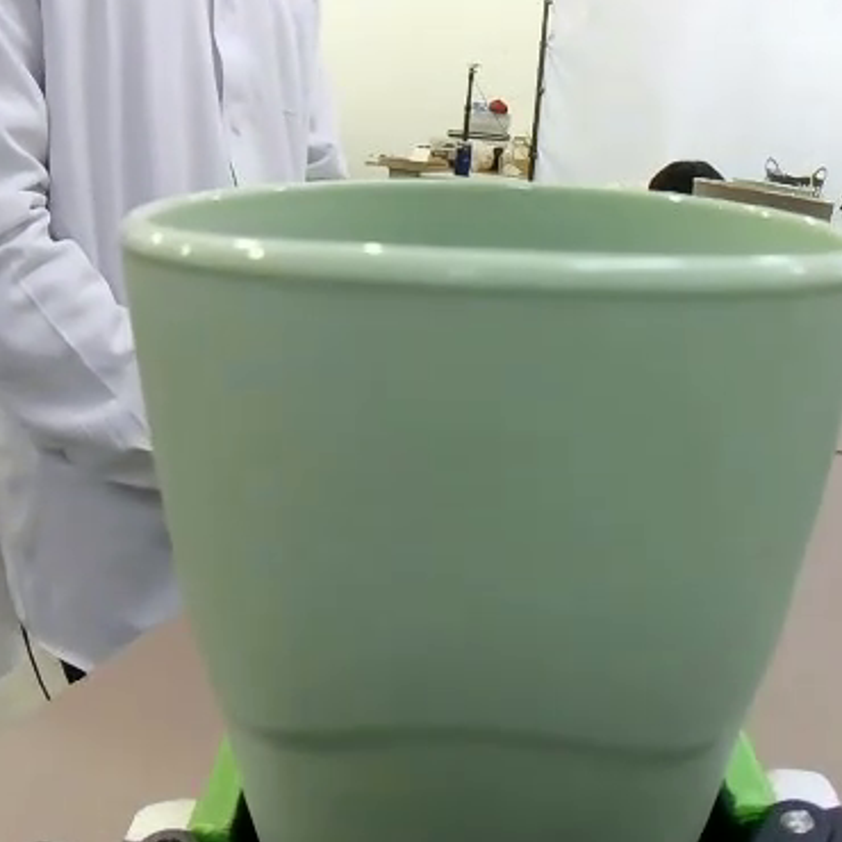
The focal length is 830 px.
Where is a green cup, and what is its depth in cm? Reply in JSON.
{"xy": [497, 438], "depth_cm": 5.6}
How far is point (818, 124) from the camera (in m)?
3.117
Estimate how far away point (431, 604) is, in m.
0.063
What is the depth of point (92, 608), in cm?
54.3
